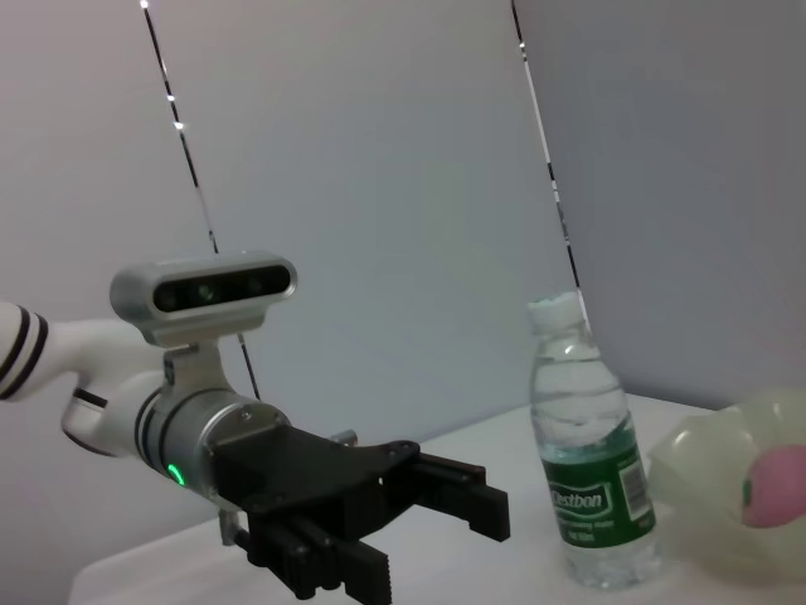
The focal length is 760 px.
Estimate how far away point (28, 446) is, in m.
0.772
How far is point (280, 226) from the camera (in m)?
0.831
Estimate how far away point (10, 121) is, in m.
0.750
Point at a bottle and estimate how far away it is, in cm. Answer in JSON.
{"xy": [588, 466], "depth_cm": 44.9}
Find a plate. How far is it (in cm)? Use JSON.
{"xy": [718, 474], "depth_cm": 52.0}
